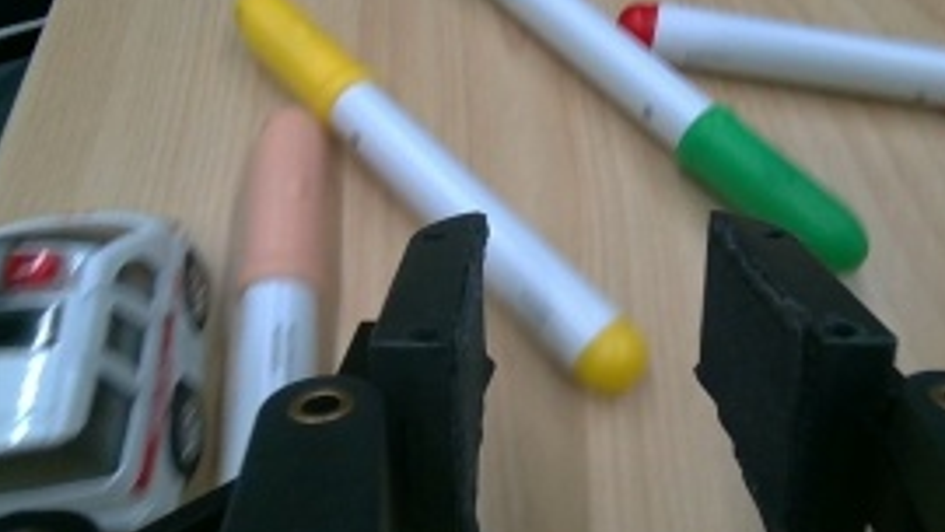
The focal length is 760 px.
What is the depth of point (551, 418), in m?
0.149
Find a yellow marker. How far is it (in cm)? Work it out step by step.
Position in the image: (428, 176)
Edges: (414, 212), (461, 165)
Apparent size = sqrt((461 - 414)^2 + (212 - 165)^2) = 66 px
True size: about 1.4 cm
Distance = focal length * true size / apparent size = 760 * 1.4 / 66 = 16.1 cm
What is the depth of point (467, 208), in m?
0.158
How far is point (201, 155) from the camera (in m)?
0.178
